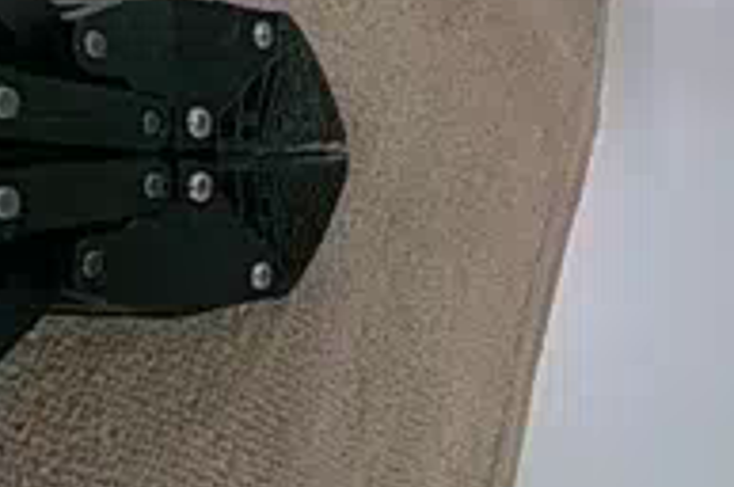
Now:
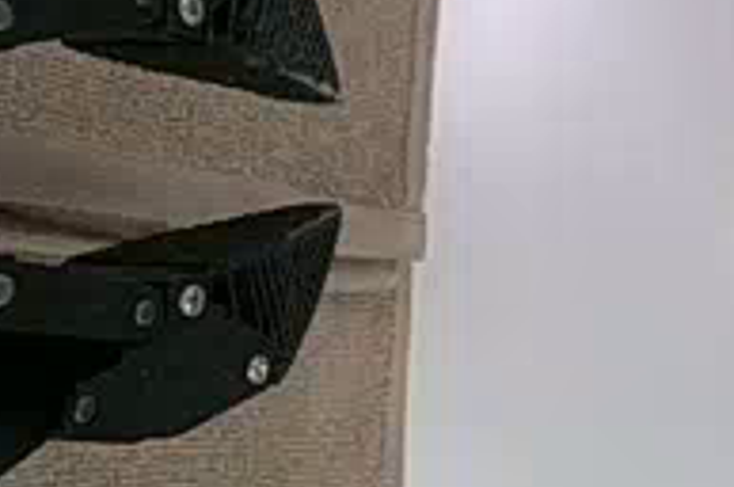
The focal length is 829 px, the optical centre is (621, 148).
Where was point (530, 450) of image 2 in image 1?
out of view
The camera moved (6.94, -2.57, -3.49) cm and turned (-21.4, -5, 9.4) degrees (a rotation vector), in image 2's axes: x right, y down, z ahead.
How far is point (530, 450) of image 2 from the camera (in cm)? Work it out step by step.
Match in image 1: out of view, so can't triangulate
Estimated depth ≈ 31.0 cm
